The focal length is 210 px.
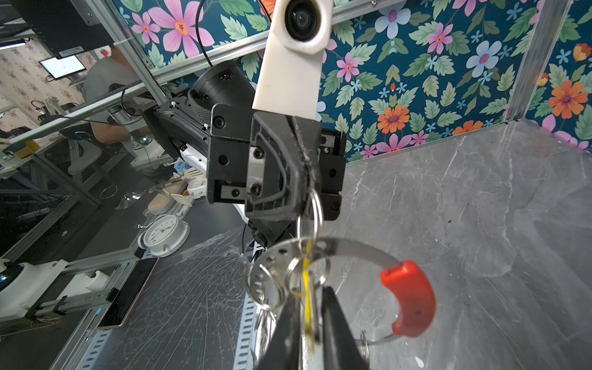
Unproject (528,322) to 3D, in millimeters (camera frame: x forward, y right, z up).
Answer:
(318, 333, -209)

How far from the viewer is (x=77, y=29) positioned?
53.8 cm

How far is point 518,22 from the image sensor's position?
1.776 feet

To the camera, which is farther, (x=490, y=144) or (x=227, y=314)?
(x=490, y=144)

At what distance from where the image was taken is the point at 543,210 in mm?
429

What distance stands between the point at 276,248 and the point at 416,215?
477mm

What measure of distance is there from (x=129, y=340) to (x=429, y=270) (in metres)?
0.657

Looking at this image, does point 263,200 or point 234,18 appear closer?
point 263,200

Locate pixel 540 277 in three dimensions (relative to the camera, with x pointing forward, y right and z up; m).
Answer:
(0.353, 0.390, -0.159)

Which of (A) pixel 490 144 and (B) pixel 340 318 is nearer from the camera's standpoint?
(B) pixel 340 318

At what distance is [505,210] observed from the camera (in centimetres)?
44.9

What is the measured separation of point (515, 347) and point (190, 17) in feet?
2.812

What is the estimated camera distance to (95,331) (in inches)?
19.61

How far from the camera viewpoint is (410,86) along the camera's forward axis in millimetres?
629

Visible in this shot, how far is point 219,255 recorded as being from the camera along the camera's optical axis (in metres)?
0.560

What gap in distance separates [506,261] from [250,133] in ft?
1.639

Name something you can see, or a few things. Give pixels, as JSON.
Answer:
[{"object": "grey hoop", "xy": [352, 248]}, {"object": "yellow-tagged key", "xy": [307, 281]}]

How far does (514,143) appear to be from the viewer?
574 mm
